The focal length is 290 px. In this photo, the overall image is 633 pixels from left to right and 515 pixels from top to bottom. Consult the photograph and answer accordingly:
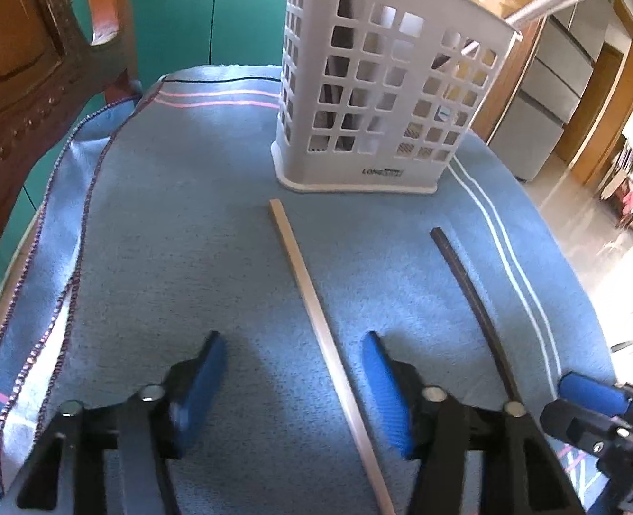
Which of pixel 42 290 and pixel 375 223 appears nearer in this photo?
pixel 42 290

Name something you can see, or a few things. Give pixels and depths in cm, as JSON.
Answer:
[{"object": "blue cloth", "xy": [191, 225], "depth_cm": 15.1}]

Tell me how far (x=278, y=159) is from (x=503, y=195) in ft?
0.688

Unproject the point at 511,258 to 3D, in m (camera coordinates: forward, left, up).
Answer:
(0.190, -0.152, 0.000)

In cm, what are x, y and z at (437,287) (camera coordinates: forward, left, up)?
(16.3, -7.3, -1.7)

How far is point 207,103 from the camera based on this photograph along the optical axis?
216mm

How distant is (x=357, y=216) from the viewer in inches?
7.40

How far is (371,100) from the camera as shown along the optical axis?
15.0 cm

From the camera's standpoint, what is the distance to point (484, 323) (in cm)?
15.2

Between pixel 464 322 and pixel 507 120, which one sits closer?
pixel 464 322

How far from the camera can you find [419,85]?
0.145 meters

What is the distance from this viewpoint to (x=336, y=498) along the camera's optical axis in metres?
0.087

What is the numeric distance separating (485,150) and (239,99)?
0.270 m

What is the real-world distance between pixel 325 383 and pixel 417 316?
0.063 m

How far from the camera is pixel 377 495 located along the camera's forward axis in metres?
0.088

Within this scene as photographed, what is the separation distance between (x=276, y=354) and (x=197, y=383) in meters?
0.047

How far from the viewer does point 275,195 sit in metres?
0.185

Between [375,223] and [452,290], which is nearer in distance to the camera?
[452,290]
